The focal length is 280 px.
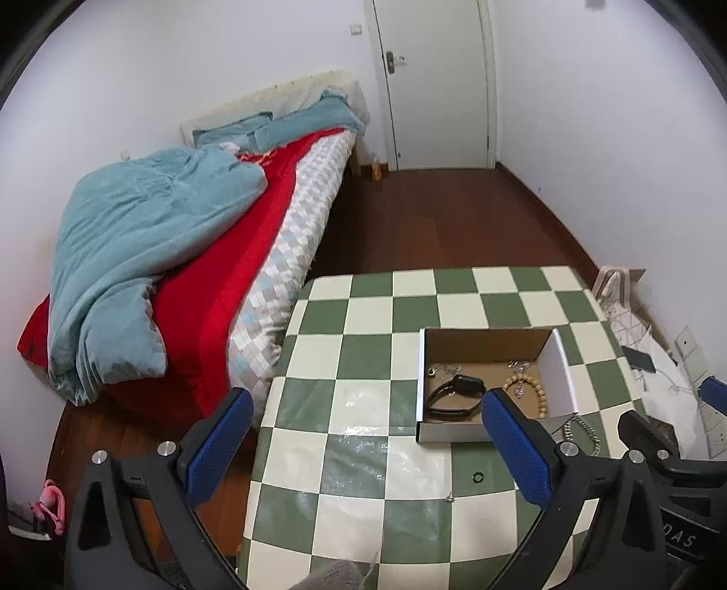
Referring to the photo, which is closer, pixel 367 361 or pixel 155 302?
pixel 367 361

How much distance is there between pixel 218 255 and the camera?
1.871 feet

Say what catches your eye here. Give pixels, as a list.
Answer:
- chain [581, 430]

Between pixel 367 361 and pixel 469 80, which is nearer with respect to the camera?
pixel 367 361

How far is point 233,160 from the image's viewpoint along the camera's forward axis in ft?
2.534

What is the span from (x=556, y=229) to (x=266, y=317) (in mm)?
1576

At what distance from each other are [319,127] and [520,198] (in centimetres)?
146.3

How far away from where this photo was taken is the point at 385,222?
1543mm

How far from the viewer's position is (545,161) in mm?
1237

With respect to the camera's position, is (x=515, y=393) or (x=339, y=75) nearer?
(x=515, y=393)

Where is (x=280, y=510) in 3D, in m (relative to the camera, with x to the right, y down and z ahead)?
(-0.101, 0.240, 0.255)

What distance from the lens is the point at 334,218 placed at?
1.659m

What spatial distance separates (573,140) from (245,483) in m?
1.957

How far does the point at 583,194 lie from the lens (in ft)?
3.164

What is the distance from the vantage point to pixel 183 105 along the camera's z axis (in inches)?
61.93

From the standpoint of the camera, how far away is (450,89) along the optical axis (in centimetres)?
157.8

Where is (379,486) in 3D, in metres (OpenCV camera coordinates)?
(0.016, 0.204, 0.271)
